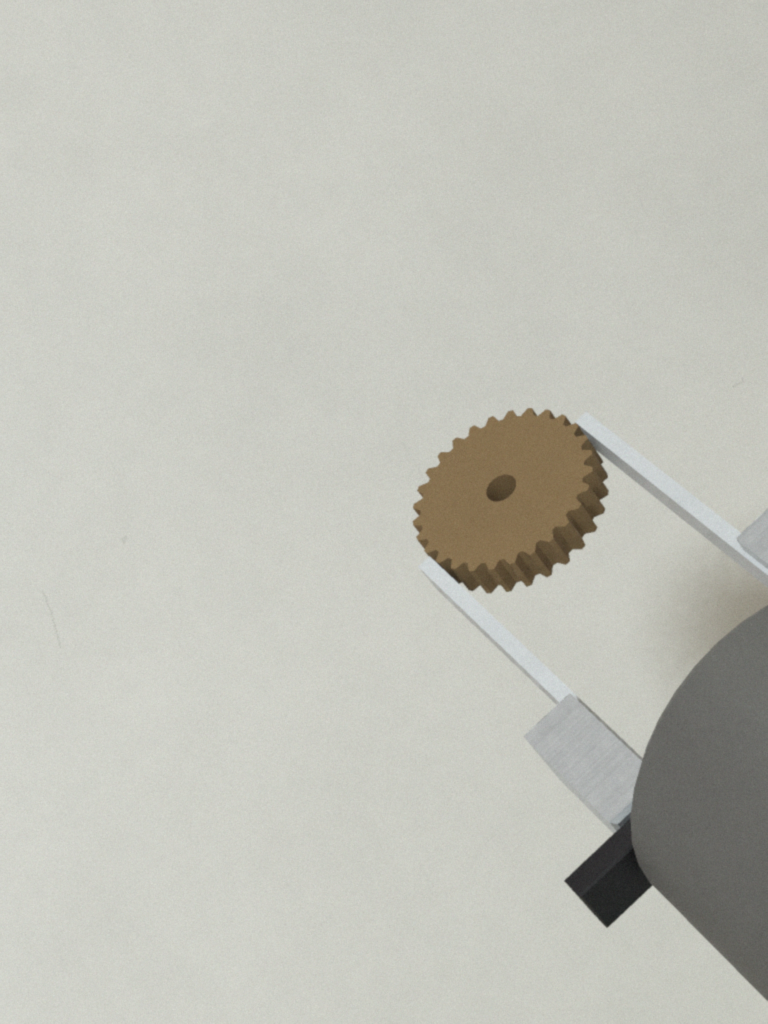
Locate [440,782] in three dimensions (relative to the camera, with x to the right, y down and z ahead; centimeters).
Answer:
(1.7, 8.1, 69.3)

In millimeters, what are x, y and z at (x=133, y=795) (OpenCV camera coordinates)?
(-74, 84, 684)

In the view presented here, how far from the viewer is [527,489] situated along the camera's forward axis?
1.783 feet

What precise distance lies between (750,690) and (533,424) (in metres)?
0.135

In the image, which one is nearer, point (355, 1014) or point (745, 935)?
point (745, 935)

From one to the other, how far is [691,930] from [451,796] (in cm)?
8.1

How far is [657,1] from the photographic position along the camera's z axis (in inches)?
30.43

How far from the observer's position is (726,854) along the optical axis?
0.431 meters

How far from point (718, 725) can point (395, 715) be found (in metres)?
0.268

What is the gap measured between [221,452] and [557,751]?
9.92 inches

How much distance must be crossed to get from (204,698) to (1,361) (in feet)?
0.404

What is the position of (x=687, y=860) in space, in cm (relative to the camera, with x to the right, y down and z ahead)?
(5.8, 6.6, 44.2)

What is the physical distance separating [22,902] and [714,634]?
8.82 inches

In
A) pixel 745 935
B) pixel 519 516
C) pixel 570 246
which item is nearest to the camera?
pixel 745 935

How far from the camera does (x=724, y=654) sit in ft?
1.456

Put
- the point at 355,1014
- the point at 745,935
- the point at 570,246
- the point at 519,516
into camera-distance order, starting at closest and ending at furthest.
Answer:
the point at 745,935, the point at 519,516, the point at 355,1014, the point at 570,246

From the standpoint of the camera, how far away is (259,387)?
0.722 metres

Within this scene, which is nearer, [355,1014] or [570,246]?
[355,1014]

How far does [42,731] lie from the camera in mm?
686

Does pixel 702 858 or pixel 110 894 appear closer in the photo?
pixel 702 858

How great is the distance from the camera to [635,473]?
0.534 meters

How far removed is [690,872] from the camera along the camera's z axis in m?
0.442

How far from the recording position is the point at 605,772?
480mm
